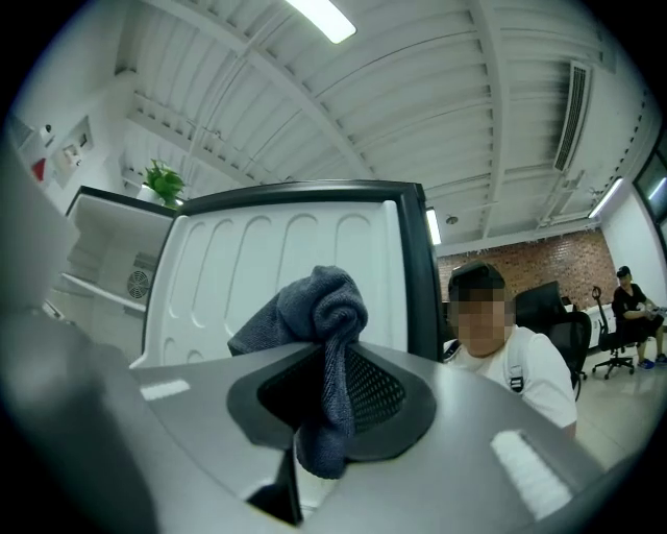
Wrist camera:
The point at (269, 127) and the point at (302, 336): which of them is farther from the lens? Use a full sentence.
Answer: Of the point at (269, 127) and the point at (302, 336), the more distant from the viewpoint is the point at (269, 127).
The point at (290, 169) and the point at (452, 262): which of them is farther from the lens? Use a full sentence.
Answer: Of the point at (290, 169) and the point at (452, 262), the more distant from the viewpoint is the point at (452, 262).
The point at (243, 215) and the point at (208, 138): which of them is farther from the lens? Use a full sentence.
Answer: Of the point at (243, 215) and the point at (208, 138), the more distant from the viewpoint is the point at (208, 138).
What's the camera depth reading for the point at (430, 176), in m? Tell me briefly.
Answer: The depth of the point at (430, 176) is 1.88 m.
Estimate how far the point at (269, 127) lies from the point at (302, 336) in the physical scene. Measure in m. Use a full sentence.
Answer: The straight-line distance between the point at (302, 336) and the point at (269, 127) is 2.23 m.
